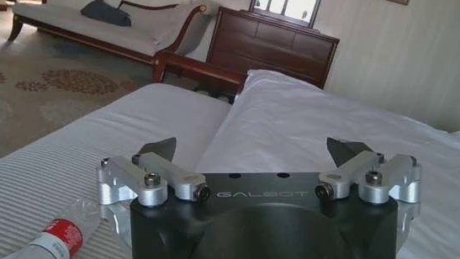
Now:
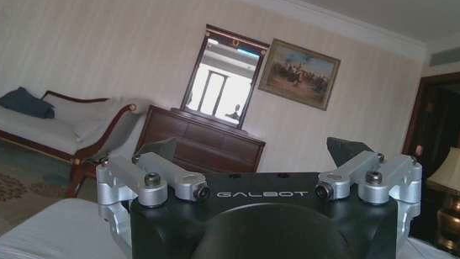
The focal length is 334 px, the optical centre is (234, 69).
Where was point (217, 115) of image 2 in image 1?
[286, 14]
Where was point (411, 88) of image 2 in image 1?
out of view
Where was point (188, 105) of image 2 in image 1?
[257, 6]
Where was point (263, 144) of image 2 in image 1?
[337, 41]
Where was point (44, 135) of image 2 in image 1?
[126, 39]
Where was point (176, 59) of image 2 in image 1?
out of view
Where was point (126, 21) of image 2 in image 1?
out of view
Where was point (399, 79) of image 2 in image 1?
out of view
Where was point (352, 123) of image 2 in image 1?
[439, 17]
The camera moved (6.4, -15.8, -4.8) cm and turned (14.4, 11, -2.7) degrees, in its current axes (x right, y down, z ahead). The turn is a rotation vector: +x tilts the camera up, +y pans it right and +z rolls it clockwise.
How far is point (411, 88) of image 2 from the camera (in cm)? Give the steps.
Same point in image 1: out of view, so can't triangulate
Depth ≈ 377.9 cm
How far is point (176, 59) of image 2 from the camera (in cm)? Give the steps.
Same point in image 1: out of view, so can't triangulate
Depth ≈ 368.1 cm
